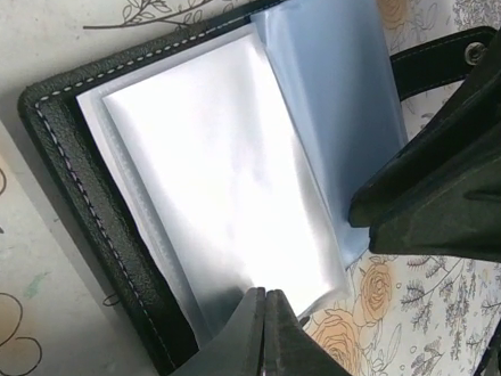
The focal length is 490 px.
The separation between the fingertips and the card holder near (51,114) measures 3.1 inches.
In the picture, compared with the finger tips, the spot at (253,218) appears higher.
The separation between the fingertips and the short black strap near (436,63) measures 5.6 inches.
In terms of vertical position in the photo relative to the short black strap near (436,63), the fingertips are further down.
